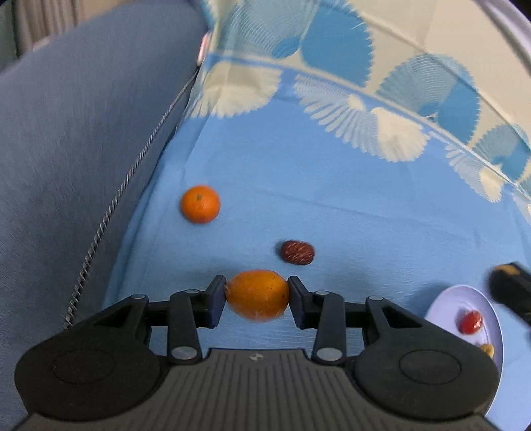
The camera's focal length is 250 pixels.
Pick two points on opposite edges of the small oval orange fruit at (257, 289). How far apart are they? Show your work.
Physical size ≈ 3.0 cm
Edge pixels: (257, 270), (257, 321)
Size in pixels = 321 − 270 = 51 px
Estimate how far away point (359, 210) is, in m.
0.29
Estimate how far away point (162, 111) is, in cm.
26.2
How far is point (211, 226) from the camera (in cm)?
24.8
